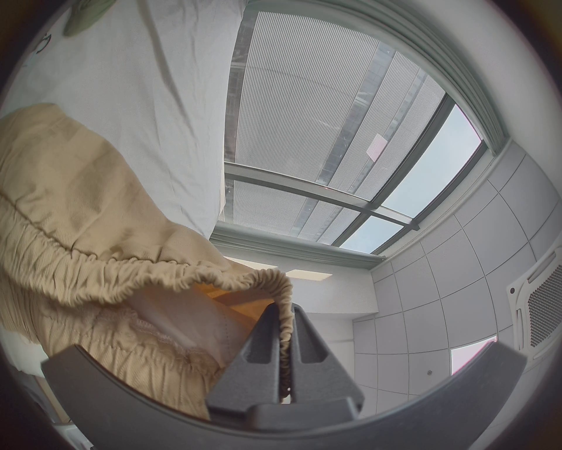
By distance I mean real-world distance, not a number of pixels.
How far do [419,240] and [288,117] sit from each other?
7.408 ft

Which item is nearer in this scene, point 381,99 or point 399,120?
point 381,99

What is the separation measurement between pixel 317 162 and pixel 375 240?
1709 mm

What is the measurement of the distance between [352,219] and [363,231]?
42.9 cm

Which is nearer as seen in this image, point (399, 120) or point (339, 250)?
point (399, 120)

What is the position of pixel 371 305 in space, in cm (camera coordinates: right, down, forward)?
(150.9, 132.6, 211.1)

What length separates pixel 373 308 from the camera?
207.8 cm

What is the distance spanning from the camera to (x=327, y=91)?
84.1 cm

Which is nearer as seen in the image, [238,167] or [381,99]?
[381,99]

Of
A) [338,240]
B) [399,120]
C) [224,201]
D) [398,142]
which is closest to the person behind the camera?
[399,120]

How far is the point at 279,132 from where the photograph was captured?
44.38 inches

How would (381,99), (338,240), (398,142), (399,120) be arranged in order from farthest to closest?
(338,240), (398,142), (399,120), (381,99)

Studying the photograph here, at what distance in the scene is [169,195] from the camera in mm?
553

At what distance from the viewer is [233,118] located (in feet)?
3.39

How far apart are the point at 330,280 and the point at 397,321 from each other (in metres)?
1.23

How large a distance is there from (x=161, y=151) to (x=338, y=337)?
3.26 m

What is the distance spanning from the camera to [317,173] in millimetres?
1421

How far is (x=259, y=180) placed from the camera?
136.0cm

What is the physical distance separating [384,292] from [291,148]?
99.18 inches

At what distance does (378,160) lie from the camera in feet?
4.02

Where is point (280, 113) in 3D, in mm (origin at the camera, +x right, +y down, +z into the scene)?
(-1, -854, 1002)

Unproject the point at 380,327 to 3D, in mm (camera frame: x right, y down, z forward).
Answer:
(1589, 1627, 1868)

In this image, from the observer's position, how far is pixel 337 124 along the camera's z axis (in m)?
1.03
